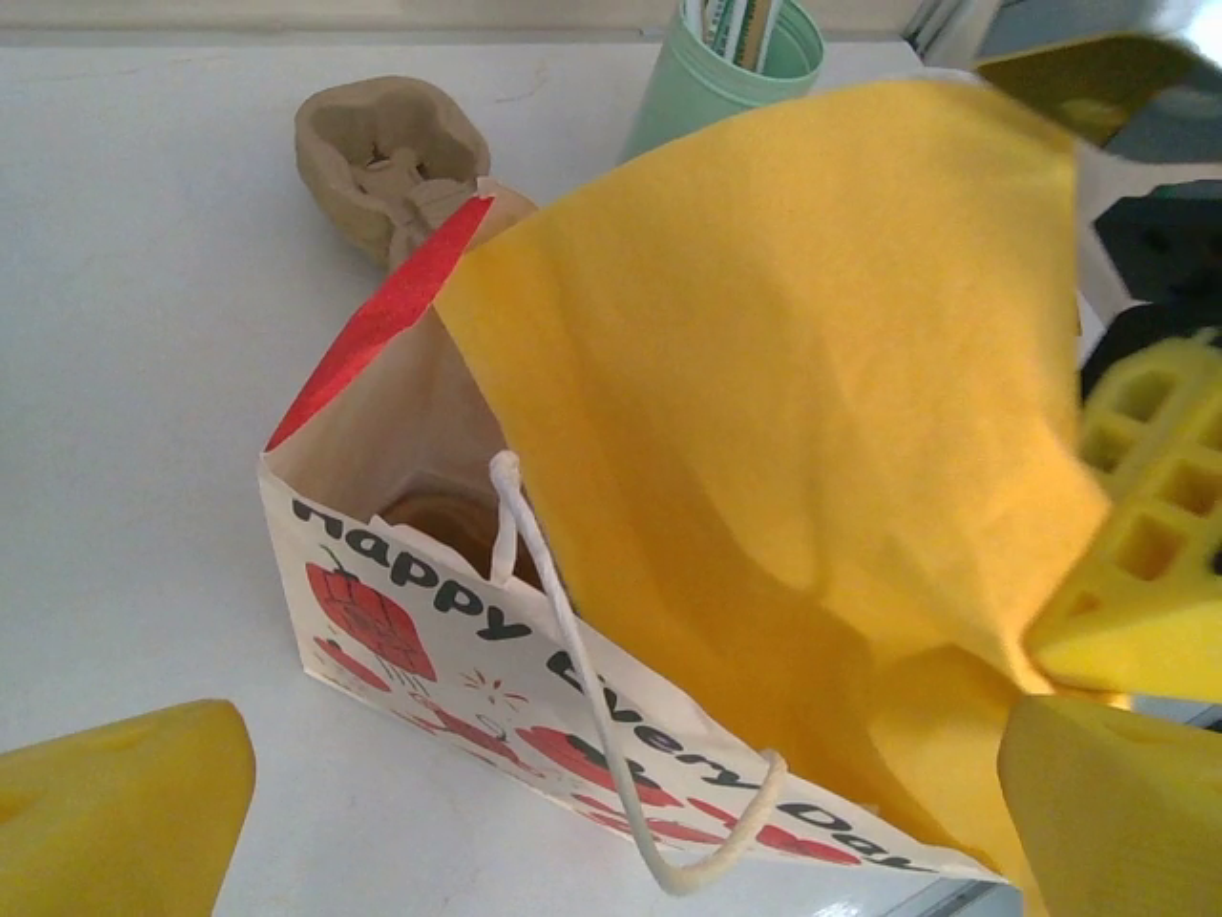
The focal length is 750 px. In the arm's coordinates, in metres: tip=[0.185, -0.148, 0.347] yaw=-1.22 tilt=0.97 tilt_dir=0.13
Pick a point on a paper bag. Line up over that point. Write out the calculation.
Paper bag: pixel (440, 631)
Where the gripper would land: (426, 828)
Offset right in the picture ≈ -0.016 m
Offset up in the picture ≈ 0.043 m
Picture right, in the arm's axes = (cos(yaw), sin(yaw)) = (cos(-1.22), sin(-1.22)) = (0.344, -0.939)
Picture up, in the arm's axes = (-sin(yaw), cos(yaw)) = (0.939, 0.344)
Move = offset right × picture right + offset up × picture up = -0.016 × (0.344, -0.939) + 0.043 × (0.939, 0.344) = (0.035, 0.030) m
Goal = tip + move = (0.185, -0.148) + (0.035, 0.030) = (0.220, -0.118) m
Distance to move = √(0.035² + 0.030²) = 0.046 m
Lined up to begin with (within 0.02 m)? 0.046 ≥ 0.02, so no
